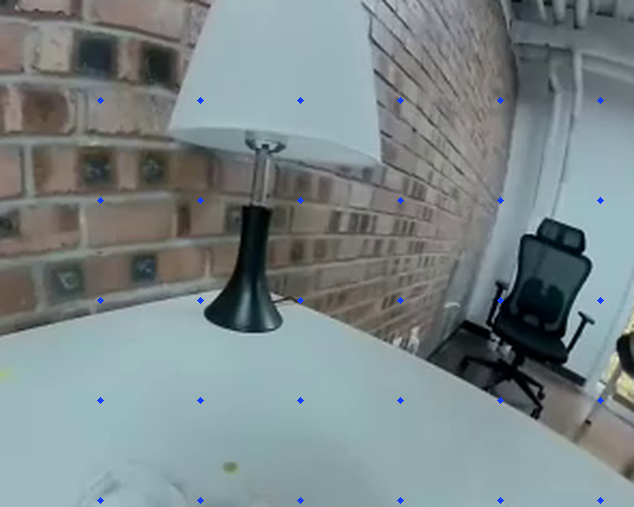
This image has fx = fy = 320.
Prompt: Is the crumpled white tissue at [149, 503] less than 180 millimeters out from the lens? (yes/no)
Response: yes

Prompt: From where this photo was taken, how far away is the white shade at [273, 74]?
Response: approximately 270 millimeters

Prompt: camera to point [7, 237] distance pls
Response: approximately 228 millimeters

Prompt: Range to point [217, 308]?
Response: approximately 366 millimeters

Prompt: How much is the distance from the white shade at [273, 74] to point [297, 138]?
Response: approximately 55 millimeters

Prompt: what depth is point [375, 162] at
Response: approximately 341 millimeters

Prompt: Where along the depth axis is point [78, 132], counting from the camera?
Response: approximately 280 millimeters

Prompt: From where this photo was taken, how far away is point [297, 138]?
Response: approximately 291 millimeters

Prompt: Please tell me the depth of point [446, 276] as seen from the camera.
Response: approximately 1845 millimeters

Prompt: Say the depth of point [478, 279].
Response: approximately 3180 millimeters

